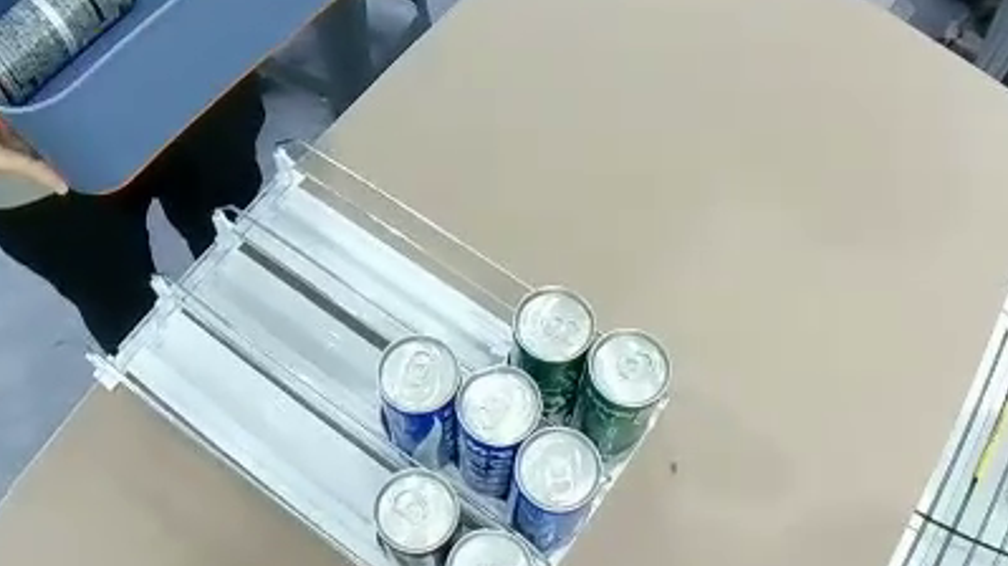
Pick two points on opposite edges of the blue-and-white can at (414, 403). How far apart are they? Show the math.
Real size ≈ 4.3 cm
Endpoints: (382, 403), (453, 403)
Size in pixels = 453 - 382 = 71 px
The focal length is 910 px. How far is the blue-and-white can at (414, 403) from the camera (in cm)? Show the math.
Distance = focal length × real size / size in pixels = 910 × 4.3 / 71 = 55.1 cm
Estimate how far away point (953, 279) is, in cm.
75.7
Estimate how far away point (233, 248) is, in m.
0.729
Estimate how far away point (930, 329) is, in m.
0.736
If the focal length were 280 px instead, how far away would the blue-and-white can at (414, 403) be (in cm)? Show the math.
Distance = focal length × real size / size in pixels = 280 × 4.3 / 71 = 17.0 cm
